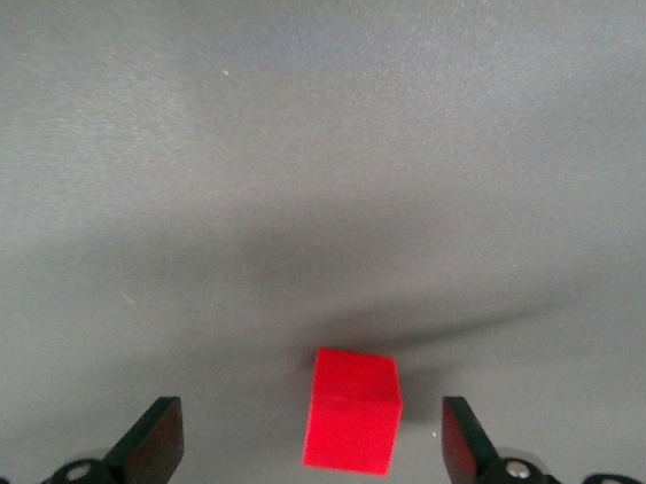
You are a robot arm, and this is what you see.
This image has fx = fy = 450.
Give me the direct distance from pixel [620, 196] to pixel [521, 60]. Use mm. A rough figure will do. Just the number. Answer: 68
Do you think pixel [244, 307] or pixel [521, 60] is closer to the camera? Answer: pixel [521, 60]
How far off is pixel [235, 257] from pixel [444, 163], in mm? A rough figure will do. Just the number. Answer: 93
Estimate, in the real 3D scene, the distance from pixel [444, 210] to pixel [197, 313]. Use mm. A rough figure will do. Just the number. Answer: 114
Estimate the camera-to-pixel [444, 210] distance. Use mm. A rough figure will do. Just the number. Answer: 179
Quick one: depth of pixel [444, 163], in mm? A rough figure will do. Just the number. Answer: 174
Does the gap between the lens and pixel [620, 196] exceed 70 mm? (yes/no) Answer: yes
